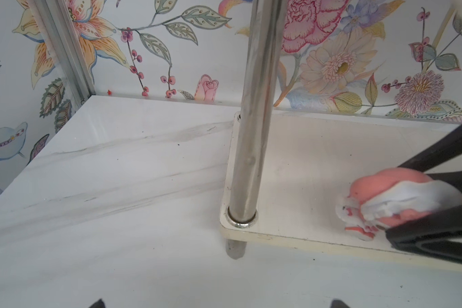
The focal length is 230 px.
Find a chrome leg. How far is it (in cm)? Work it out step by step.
Location: (248, 127)
Endpoints: (241, 104), (272, 108)
Apparent size = sqrt((272 - 241)**2 + (108 - 104)**2) = 31 px
Physical size ~ 2.0 cm
Depth = focal length * physical size / apparent size = 230 * 2.0 / 31 = 14.8 cm
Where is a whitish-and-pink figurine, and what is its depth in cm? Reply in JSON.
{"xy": [397, 195], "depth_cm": 12.0}
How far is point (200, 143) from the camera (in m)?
0.394
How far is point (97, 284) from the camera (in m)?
0.237
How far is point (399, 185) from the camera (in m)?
0.122
